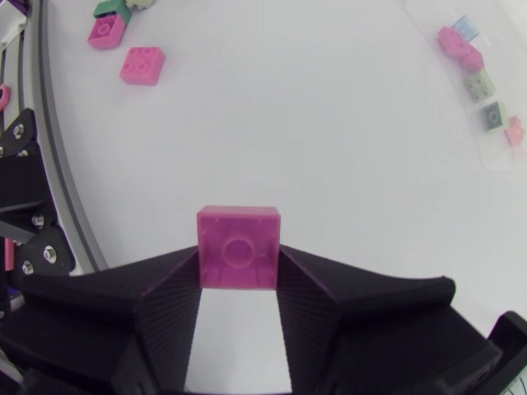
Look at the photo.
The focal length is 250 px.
Edge to edge, the held pink brick at column 237, row 244 spans 1.2 in.
From the lens, the held pink brick at column 237, row 244 is about 3.6 in away.
